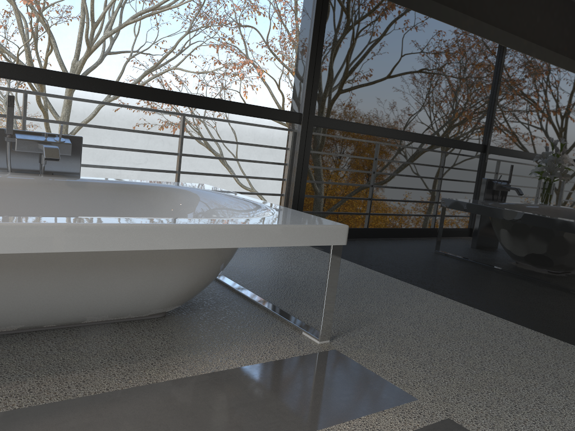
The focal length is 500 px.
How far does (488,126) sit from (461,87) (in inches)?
12.6

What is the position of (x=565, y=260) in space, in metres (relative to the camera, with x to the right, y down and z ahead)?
(1.38, 0.25, 2.47)

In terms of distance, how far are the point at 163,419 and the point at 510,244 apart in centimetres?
208

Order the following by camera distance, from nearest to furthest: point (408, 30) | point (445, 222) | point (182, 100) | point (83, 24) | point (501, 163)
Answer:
point (501, 163)
point (445, 222)
point (408, 30)
point (182, 100)
point (83, 24)

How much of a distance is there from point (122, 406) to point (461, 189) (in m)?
2.26

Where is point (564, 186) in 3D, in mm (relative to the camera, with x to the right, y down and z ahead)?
(1385, -122, 2488)

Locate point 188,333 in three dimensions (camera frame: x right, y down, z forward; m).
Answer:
(-0.40, 0.50, 2.02)

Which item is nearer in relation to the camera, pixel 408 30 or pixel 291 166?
pixel 408 30

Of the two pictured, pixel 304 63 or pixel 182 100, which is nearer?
pixel 182 100

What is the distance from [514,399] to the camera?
1.78 metres

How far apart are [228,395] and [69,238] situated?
26.8 inches

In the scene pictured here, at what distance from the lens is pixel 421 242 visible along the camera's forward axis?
319 cm

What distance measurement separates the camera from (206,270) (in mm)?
2018

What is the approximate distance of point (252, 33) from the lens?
5.79 m

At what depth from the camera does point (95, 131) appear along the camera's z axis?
15.5 feet

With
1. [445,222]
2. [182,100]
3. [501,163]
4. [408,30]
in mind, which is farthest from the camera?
[182,100]

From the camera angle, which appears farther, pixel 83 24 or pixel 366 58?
pixel 83 24

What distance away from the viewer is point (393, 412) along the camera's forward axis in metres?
1.58

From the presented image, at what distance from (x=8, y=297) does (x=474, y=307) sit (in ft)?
7.78

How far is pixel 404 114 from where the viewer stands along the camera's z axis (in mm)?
3335

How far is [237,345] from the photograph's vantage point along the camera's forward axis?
1.95m

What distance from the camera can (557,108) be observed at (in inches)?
99.4

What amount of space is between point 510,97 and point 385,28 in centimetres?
114
